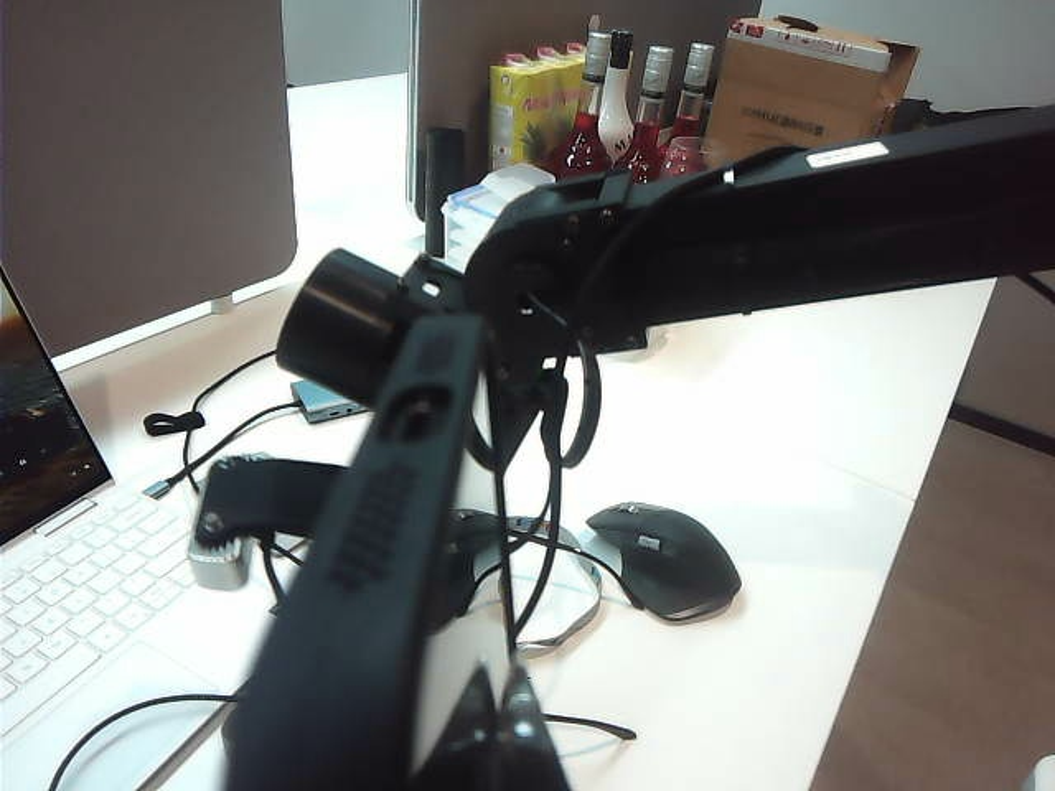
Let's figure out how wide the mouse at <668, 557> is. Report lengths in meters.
0.103

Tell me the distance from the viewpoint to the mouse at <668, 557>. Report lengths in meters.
0.536

